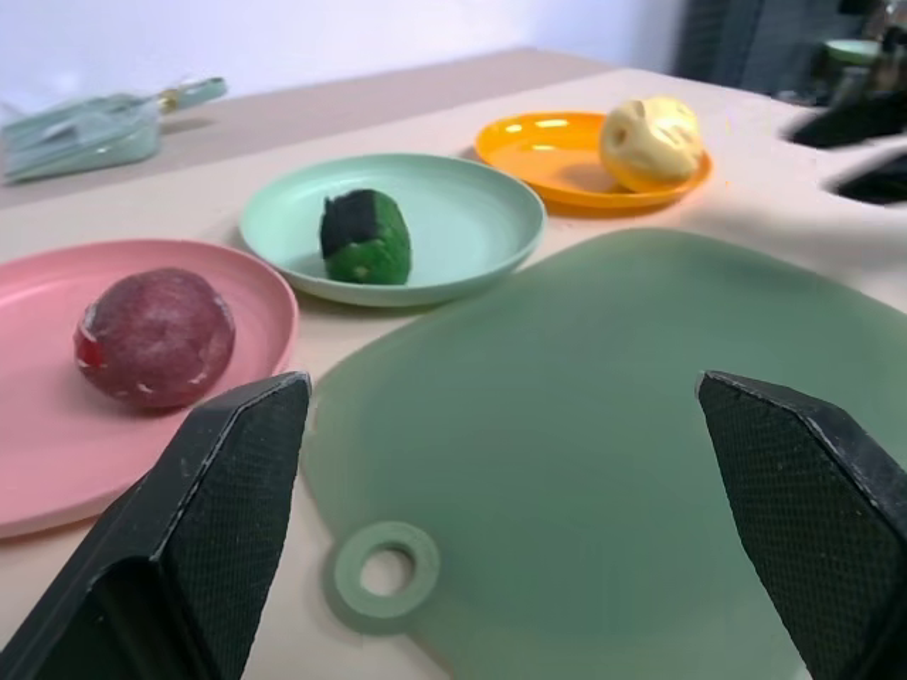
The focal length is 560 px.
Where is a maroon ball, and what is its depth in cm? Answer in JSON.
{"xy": [156, 340], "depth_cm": 22.0}
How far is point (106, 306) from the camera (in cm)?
22.1
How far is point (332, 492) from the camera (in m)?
0.209
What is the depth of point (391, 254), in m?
0.296
